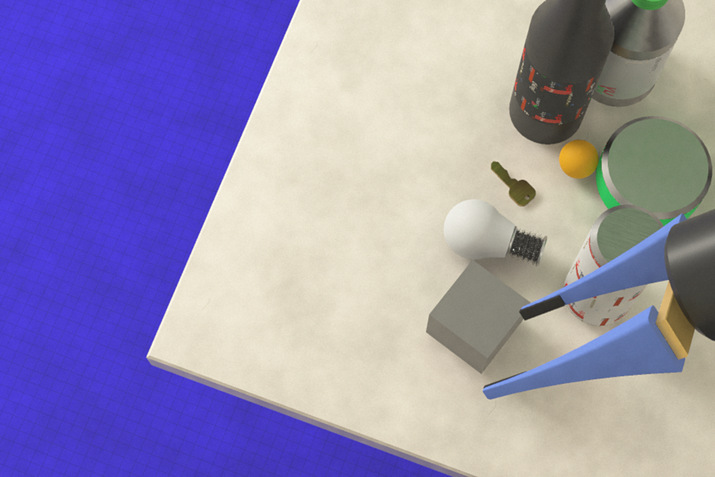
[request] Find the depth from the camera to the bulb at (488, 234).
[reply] Close to 39.0 in.
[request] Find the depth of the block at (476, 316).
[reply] Close to 37.8 in.
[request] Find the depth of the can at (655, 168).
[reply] Close to 39.9 in.
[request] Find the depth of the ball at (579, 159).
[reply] Close to 40.3 in.
